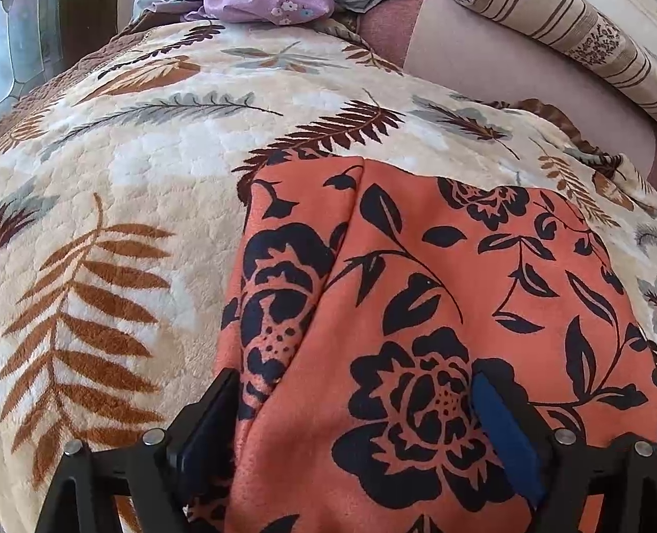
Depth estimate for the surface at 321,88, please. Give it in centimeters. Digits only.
29.8

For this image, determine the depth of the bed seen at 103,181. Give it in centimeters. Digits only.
17.7

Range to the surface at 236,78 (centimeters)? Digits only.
30.0

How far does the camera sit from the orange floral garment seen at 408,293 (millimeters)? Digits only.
104

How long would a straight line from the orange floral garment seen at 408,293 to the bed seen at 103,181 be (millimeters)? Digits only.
216

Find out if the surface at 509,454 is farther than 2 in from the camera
yes

